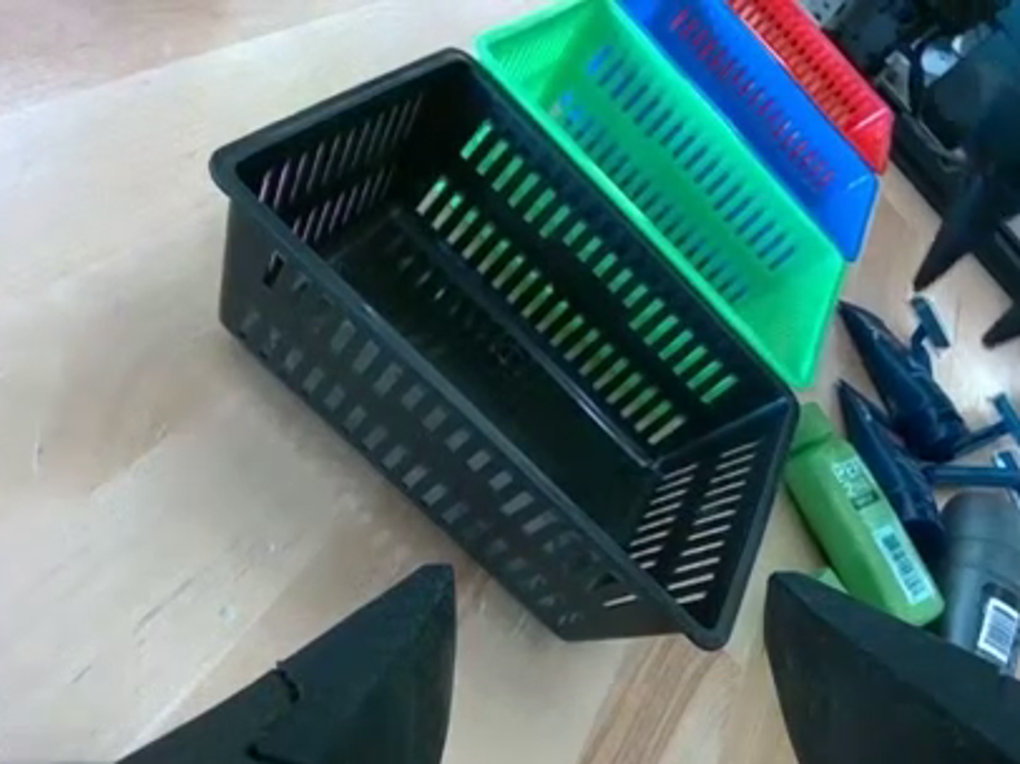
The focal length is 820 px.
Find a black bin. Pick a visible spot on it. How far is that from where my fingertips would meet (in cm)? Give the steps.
Where the fingertips would meet: at (615, 602), depth ≈ 11.0 cm
Black bin: at (483, 378), depth ≈ 27.1 cm
Ahead = object depth − fingertip depth = 27.1 − 11.0 = 16.1 cm
Right of the fingertips ≈ -2.9 cm
Down from the fingertips ≈ -4.6 cm
Total distance = √(ahead² + right² + down²) = √(16.1² + (-2.9)² + (-4.6)²) = 17.0 cm
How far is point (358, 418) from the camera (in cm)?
21.4
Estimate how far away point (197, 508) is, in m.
0.196
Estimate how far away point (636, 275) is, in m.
0.265
